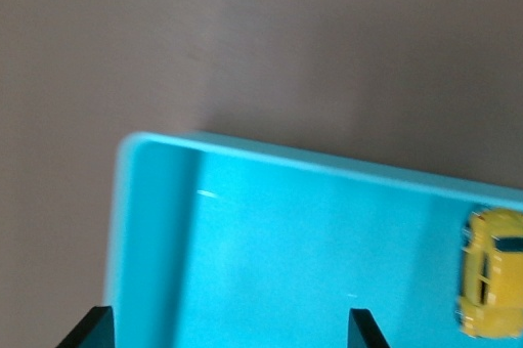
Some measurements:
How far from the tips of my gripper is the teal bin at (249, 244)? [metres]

0.152 metres

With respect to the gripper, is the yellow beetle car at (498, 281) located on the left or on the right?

right

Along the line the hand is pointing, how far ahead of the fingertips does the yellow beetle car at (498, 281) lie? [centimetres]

10.5 centimetres

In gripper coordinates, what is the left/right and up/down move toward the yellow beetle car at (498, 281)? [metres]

right 0.176 metres, then down 0.027 metres

